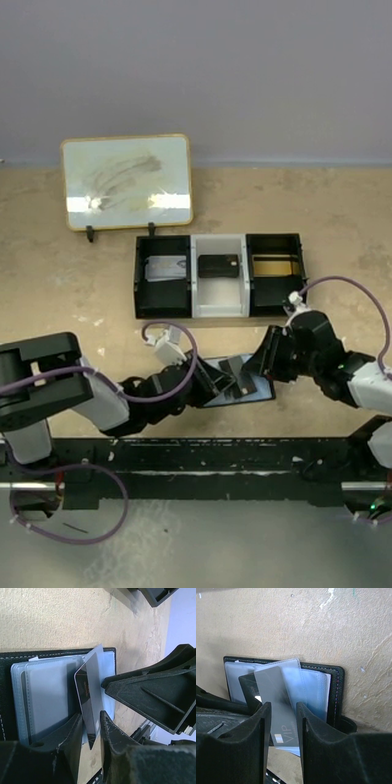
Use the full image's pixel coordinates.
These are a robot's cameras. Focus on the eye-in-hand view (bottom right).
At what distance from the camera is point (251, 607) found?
0.157 metres

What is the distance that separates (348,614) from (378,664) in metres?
0.038

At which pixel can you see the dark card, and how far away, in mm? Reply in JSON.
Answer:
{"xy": [246, 688], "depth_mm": 175}

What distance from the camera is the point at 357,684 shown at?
118 mm

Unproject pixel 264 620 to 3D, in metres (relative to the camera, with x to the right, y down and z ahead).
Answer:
(-0.028, -0.062, 0.152)

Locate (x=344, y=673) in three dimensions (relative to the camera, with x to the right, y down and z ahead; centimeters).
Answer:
(3.7, -0.9, 12.0)

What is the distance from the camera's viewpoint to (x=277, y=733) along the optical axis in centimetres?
17.0

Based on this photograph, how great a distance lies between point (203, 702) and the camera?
179 mm

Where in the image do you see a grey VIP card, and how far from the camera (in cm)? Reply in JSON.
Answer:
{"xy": [282, 727], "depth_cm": 16.5}

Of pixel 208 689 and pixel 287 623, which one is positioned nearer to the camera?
pixel 287 623

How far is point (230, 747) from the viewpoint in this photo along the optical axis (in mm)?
45

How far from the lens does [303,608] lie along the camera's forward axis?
0.126 metres

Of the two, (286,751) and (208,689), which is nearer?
(286,751)

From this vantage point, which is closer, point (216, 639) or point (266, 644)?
point (266, 644)

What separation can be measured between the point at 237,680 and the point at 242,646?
0.040m

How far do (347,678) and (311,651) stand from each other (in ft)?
0.118

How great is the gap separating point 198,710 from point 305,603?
140mm

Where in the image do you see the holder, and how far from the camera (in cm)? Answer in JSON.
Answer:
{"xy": [338, 694], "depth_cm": 12.4}

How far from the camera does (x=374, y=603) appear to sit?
0.098 m

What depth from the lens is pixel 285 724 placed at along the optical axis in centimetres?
16.2
